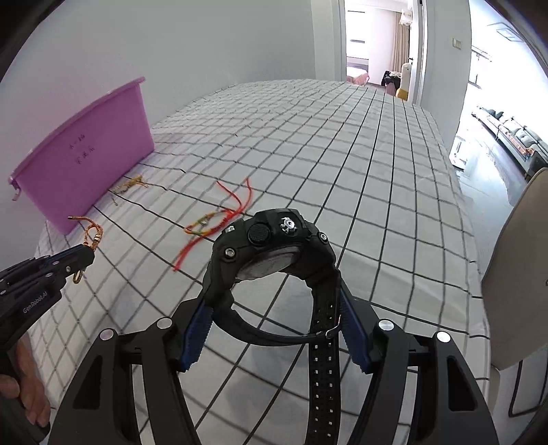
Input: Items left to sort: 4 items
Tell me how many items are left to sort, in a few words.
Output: 4 items
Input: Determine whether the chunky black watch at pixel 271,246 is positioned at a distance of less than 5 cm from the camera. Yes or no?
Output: No.
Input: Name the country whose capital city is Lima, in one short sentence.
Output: Lima is the capital of Peru.
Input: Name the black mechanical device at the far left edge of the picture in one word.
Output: Gripper
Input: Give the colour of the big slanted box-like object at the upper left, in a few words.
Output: Purple
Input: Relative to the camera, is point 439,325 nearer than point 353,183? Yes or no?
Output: Yes.
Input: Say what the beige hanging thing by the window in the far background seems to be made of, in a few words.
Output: Fabric
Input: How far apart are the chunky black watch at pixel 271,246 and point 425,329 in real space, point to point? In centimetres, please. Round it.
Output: ~16 cm.
